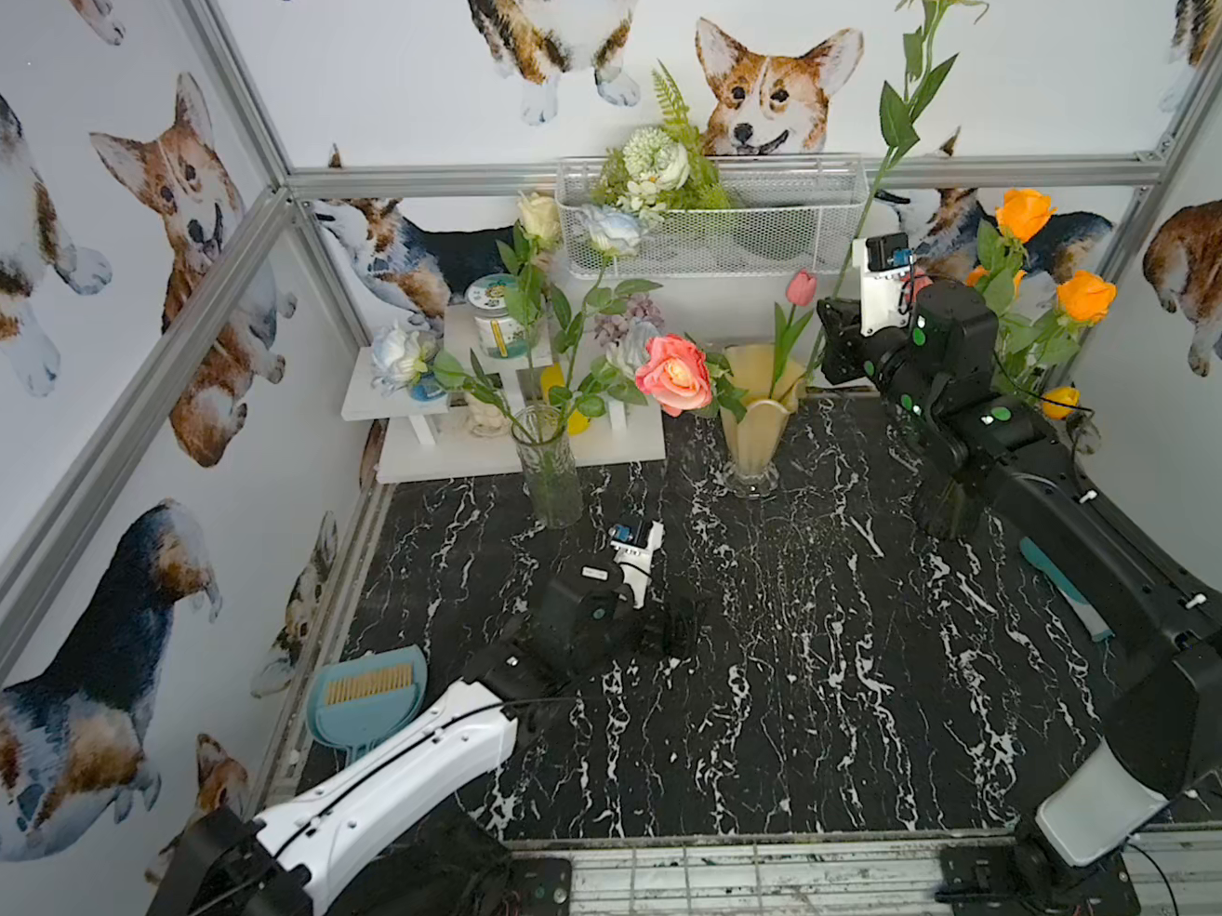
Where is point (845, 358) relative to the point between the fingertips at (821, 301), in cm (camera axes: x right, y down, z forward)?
1.1, 7.3, -7.3
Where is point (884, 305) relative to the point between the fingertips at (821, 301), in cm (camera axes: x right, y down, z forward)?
4.3, 2.5, -9.7
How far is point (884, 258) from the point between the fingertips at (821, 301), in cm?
13.7
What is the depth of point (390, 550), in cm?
104.8
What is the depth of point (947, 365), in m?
0.584
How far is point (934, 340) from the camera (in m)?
0.580
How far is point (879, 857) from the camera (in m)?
0.789
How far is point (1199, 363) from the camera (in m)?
0.932
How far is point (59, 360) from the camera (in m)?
0.604
